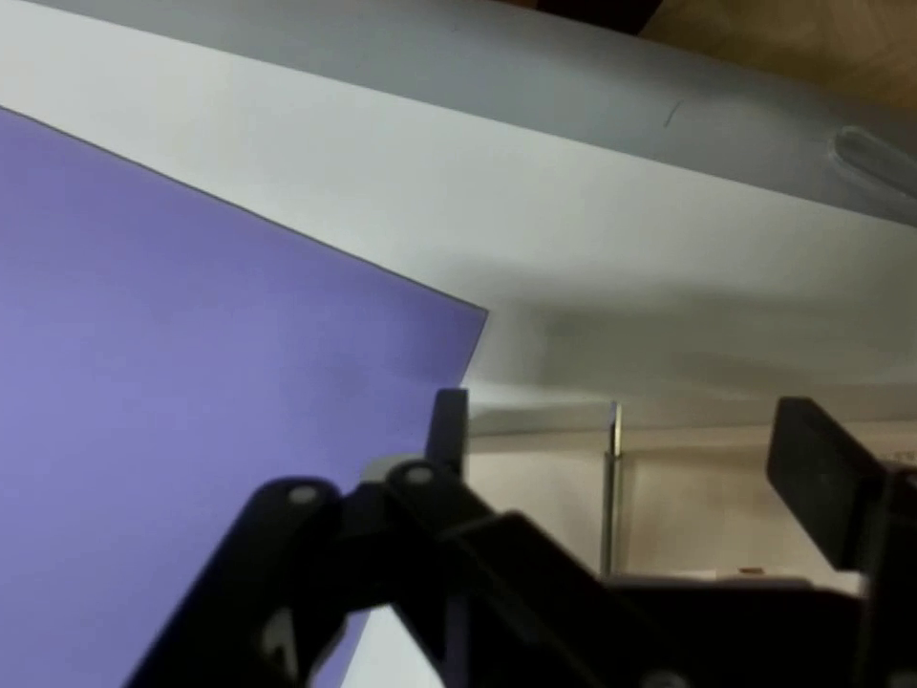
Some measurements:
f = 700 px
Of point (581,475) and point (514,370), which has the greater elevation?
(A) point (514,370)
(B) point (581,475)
B
